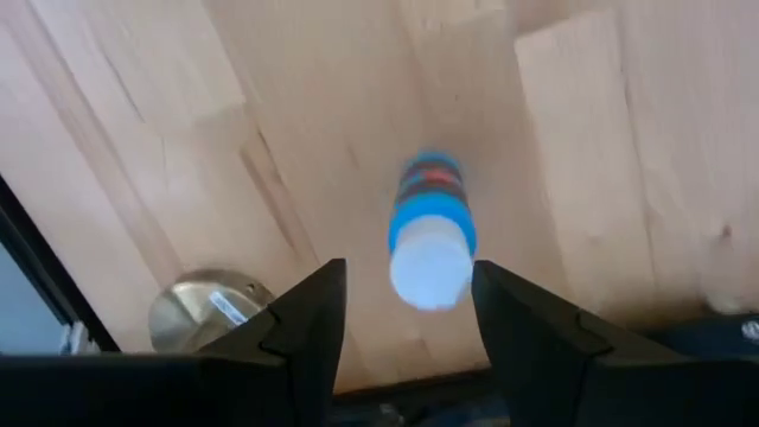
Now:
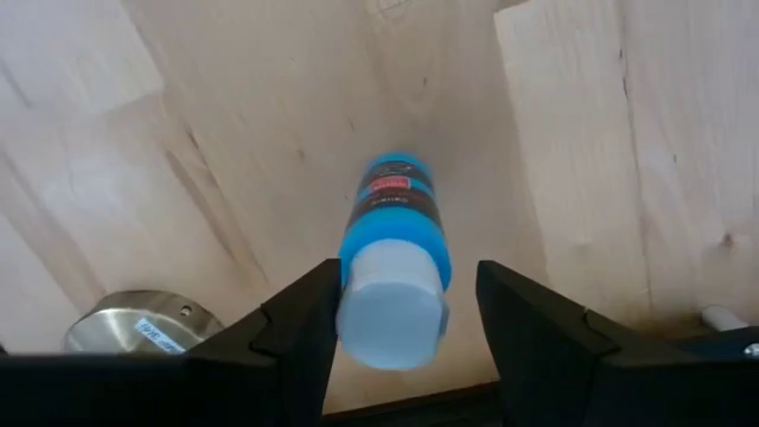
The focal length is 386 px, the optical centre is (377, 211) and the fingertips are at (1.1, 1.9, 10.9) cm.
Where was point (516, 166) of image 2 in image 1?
[534, 167]
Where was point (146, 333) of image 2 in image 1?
[218, 305]
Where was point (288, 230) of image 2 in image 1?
[339, 219]
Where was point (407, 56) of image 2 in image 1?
[441, 74]
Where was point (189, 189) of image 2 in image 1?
[258, 185]
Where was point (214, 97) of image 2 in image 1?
[284, 109]
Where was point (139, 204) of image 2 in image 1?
[217, 198]
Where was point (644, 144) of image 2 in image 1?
[645, 146]
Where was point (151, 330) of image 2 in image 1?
[222, 302]
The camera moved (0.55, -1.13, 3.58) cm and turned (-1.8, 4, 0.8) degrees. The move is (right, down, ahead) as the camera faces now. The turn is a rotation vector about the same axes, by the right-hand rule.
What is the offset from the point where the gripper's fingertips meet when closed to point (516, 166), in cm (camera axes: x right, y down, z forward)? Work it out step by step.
Same point in image 1: (534, 167)
Lens distortion: small
Corrected for the turn = (534, 167) rotated by (1.8, -4, -0.8) degrees = (503, 154)
Parallax in x = 503 - 516 = -13 px
Pixels from centre = 503 - 377 = 126 px
Depth = (focal length · move right - pixels from centre · move ahead) / parallax = (386 · 0.55 - 126 · 3.58) / (-13) = (212.3 - 451.08) / (-13) = -238.78 / (-13) = 18.4 cm
Right of the camera = (x - centre x) · depth / focal length = (516 - 377) · 18.4 / 386 = 6.6 cm
Down from the camera = (y - centre y) · depth / focal length = (166 - 211) · 18.4 / 386 = -2.1 cm
Offset = (right, down, depth) - fingertips = (6.6, -2.1, 18.4) - (1.1, 1.9, 10.9) = (5.5, -4.0, 7.5) cm
Between the fingers? no
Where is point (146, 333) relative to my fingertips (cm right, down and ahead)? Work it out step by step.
Same point in image 1: (218, 305)
Lens distortion: small
Corrected for the turn = (218, 305) rotated by (1.8, -4, -0.8) degrees = (188, 297)
Parallax in x = 188 - 146 = 42 px
Pixels from centre = 188 - 377 = -189 px
Depth = (focal length · move right - pixels from centre · move ahead) / parallax = (386 · 0.55 - (-189) · 3.58) / 42 = (212.3 - (-676.62)) / 42 = 888.92 / 42 = 21.2 cm
Right of the camera ≈ -12.8 cm
Down from the camera ≈ 6.8 cm
Offset = (right, down, depth) - fingertips = (-12.8, 6.8, 21.2) - (1.1, 1.9, 10.9) = (-13.9, 4.9, 10.3) cm
Between the fingers? no
